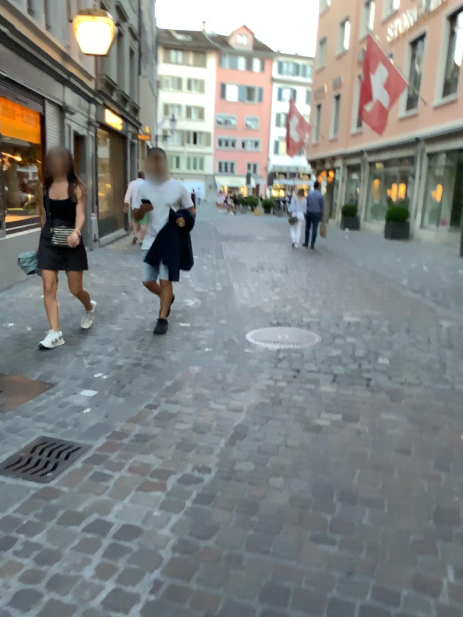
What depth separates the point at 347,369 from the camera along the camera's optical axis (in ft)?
13.0

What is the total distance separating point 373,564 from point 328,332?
3259 mm

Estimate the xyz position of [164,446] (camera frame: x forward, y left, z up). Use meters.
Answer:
(2.64, 0.35, -0.75)

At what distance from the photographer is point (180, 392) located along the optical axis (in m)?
3.37

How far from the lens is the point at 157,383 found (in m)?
3.53

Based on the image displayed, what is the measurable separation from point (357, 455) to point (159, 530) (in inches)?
43.9

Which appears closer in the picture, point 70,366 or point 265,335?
point 70,366

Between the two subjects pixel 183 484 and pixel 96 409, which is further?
pixel 96 409

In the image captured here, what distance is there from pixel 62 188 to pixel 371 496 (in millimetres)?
3285

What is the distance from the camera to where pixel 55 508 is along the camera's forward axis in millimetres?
2080

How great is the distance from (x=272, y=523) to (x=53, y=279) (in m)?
3.01

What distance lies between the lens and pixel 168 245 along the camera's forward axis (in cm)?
455

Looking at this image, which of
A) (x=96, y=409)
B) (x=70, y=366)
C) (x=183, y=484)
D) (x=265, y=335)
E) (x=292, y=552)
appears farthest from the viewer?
(x=265, y=335)

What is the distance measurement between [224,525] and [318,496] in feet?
1.51

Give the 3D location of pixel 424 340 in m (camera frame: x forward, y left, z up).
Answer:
(4.78, -1.82, -0.36)

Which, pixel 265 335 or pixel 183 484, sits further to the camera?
pixel 265 335

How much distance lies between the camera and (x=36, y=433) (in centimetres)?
275

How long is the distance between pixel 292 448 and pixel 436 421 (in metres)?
0.98

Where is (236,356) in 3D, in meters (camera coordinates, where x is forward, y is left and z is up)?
(4.17, -0.05, -0.45)

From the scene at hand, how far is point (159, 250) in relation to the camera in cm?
461

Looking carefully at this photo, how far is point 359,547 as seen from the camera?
191 cm

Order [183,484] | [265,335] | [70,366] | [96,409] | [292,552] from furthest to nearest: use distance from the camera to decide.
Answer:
[265,335], [70,366], [96,409], [183,484], [292,552]

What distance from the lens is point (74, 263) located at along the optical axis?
172 inches
